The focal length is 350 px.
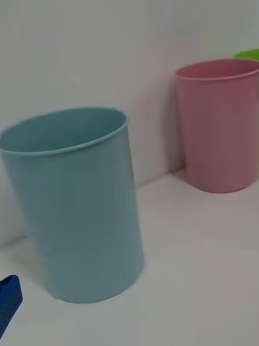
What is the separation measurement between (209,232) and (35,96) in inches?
14.10

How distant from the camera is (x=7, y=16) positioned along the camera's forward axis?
518 millimetres

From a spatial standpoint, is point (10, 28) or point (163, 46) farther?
point (163, 46)

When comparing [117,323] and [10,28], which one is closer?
[117,323]

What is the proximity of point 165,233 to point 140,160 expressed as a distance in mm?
190

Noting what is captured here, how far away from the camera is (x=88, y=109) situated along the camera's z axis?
1.659 ft

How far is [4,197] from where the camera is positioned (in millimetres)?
599

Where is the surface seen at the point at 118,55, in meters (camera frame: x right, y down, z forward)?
(-0.019, -0.206, 0.623)

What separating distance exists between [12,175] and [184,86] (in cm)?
34.7

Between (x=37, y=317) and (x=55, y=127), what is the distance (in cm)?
26.2

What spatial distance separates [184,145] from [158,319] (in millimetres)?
362

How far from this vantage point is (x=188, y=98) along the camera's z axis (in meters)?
0.617

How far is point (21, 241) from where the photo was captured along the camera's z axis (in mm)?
638

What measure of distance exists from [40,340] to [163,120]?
462mm

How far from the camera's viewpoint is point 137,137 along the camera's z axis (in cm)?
69.8

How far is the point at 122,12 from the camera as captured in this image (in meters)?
0.602

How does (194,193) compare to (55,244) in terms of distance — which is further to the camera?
(194,193)

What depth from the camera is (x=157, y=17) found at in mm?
638

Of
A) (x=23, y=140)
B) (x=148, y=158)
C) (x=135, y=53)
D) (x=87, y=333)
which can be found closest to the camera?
(x=87, y=333)

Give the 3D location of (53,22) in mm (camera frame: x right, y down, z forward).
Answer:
(-116, -232, 552)

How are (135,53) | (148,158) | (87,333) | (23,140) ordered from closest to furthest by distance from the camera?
(87,333)
(23,140)
(135,53)
(148,158)

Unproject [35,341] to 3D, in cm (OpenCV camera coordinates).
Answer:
(-11.6, 20.9, 43.2)

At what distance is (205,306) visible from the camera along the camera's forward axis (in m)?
0.431
